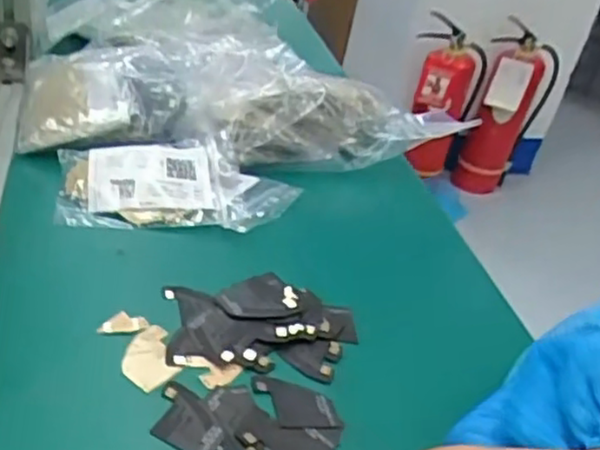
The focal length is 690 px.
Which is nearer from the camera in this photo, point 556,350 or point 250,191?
point 556,350

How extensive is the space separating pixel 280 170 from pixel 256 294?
0.497 feet

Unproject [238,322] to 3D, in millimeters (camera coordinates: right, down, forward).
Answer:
(-32, 51, 360)

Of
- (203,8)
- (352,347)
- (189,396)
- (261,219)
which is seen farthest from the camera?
(203,8)

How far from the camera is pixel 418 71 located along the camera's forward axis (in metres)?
2.018

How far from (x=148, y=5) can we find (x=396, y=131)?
283mm

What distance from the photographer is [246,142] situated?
1.636ft

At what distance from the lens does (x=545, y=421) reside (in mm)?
256

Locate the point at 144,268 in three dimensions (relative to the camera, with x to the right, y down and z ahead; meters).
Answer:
(-0.089, 0.024, 0.388)

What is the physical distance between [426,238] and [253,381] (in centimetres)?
17.7

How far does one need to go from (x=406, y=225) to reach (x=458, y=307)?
87mm

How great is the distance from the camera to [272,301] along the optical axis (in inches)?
14.85

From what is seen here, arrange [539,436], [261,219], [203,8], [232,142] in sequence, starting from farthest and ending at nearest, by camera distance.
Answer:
1. [203,8]
2. [232,142]
3. [261,219]
4. [539,436]

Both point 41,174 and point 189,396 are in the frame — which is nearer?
point 189,396

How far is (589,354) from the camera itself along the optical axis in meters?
0.257

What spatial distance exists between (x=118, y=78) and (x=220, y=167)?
0.360 feet

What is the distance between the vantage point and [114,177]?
0.440 meters

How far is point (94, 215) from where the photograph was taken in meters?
0.418

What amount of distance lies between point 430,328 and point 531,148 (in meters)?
2.016

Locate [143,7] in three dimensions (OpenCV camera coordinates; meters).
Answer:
(-0.151, -0.208, 0.667)

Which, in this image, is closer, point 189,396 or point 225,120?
point 189,396

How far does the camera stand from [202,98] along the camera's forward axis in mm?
506

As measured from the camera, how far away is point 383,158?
0.538 meters
